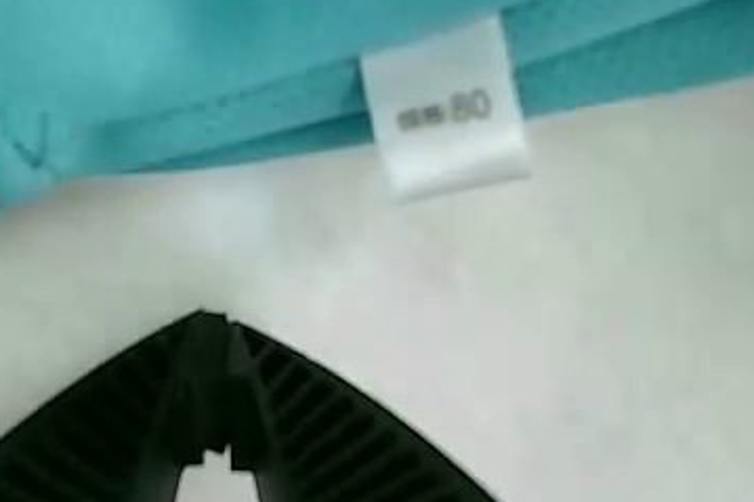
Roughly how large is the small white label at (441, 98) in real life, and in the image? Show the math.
Real size: about 1.7 cm
Edges: (429, 39), (461, 187)
Apparent size = sqrt((461 - 429)^2 + (187 - 39)^2) = 151 px
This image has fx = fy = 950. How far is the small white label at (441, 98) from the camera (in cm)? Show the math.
Depth = focal length * real size / apparent size = 950 * 1.7 / 151 = 10.7 cm
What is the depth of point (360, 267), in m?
0.12
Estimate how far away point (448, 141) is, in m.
0.11
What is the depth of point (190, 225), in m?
0.12
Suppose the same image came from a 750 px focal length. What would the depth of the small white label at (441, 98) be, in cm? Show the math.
Depth = focal length * real size / apparent size = 750 * 1.7 / 151 = 8.4 cm
